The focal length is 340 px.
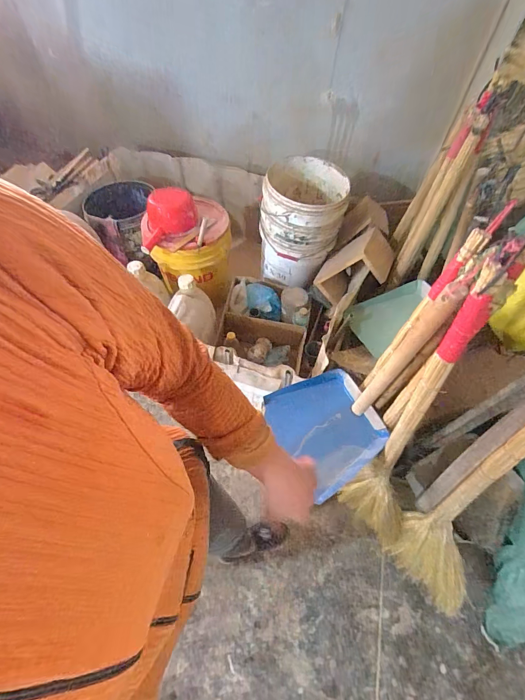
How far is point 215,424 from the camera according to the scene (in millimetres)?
408

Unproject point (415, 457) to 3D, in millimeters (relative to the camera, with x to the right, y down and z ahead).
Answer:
(463, 320, 1002)

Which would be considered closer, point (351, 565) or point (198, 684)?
point (198, 684)

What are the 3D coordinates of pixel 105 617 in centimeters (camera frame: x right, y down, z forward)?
(-8.3, 14.3, 18.6)

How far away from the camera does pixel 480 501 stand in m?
1.00

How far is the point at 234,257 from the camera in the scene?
1759 mm

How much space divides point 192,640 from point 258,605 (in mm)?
213

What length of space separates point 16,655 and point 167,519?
0.08 metres

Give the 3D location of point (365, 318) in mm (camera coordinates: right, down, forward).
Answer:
(362, -111, 1164)

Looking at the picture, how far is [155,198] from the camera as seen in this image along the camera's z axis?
4.137 feet

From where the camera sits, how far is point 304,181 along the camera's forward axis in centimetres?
135.6

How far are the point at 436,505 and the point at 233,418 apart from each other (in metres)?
0.75

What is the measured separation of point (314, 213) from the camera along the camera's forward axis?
1.15 meters

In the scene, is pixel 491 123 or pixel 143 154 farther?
pixel 143 154

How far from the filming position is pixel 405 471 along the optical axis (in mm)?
1008

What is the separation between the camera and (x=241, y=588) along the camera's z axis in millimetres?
1116

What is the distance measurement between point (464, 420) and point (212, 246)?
3.155ft

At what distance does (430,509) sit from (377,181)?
1.41 metres

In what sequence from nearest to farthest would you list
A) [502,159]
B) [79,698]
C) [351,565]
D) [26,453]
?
[26,453], [79,698], [502,159], [351,565]

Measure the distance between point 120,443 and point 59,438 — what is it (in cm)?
3.2

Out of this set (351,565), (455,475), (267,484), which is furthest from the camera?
(351,565)

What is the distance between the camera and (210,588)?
43.97 inches

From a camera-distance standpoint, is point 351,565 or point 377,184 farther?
point 377,184
